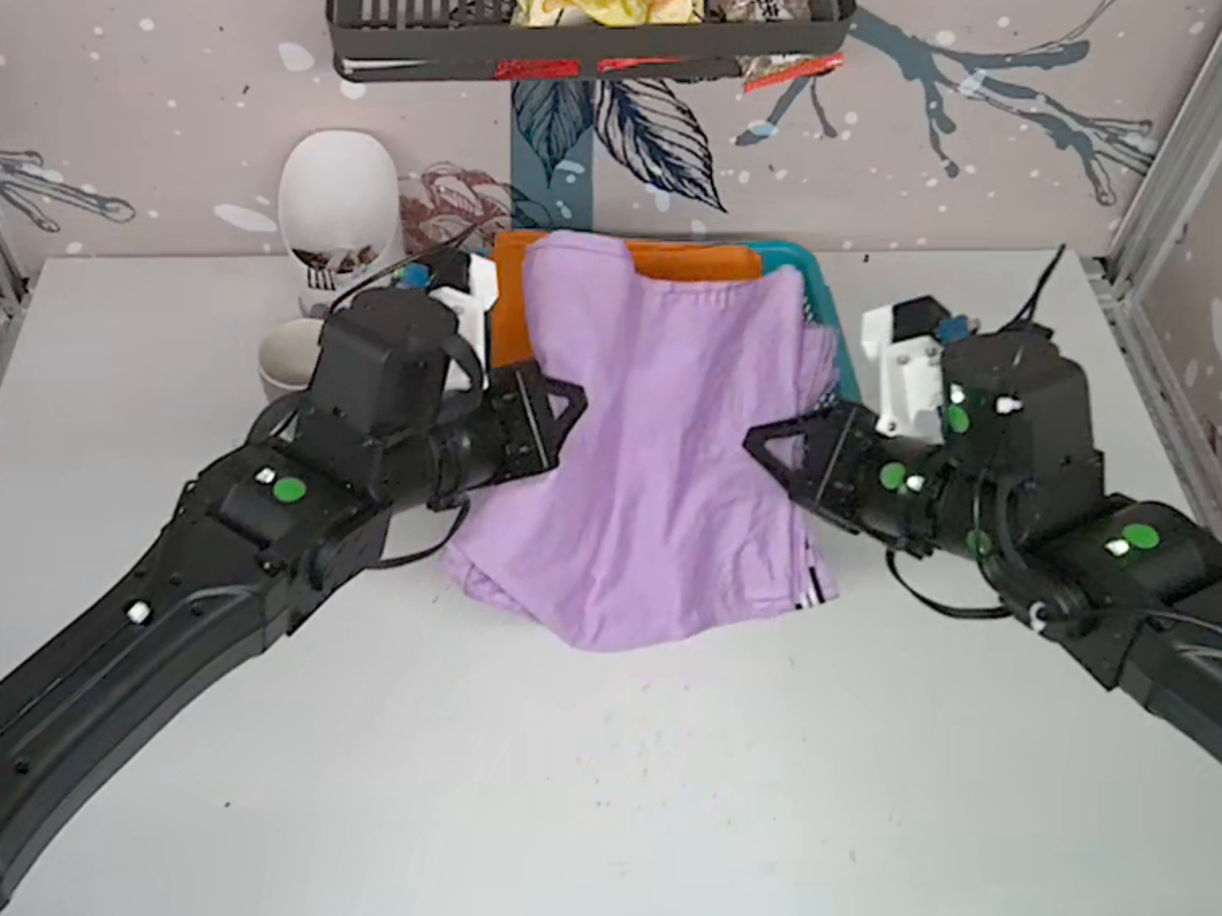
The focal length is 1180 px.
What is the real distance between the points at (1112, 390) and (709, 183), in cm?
44.3
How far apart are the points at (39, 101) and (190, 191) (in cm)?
16.8
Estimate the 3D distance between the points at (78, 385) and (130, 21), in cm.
36.0
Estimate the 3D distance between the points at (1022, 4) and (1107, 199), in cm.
27.8
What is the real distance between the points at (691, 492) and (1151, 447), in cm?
56.8
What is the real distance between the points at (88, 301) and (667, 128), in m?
0.630
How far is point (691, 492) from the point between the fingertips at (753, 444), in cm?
5.4
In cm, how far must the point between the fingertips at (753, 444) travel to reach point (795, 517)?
6.2
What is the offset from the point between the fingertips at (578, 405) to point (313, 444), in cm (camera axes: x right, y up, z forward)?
-14.6, -1.5, -17.2
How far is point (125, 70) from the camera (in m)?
1.105
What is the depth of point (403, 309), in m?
0.606
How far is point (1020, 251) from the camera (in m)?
1.244
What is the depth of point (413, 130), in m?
1.164
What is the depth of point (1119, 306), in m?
1.274
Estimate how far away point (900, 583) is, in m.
0.669
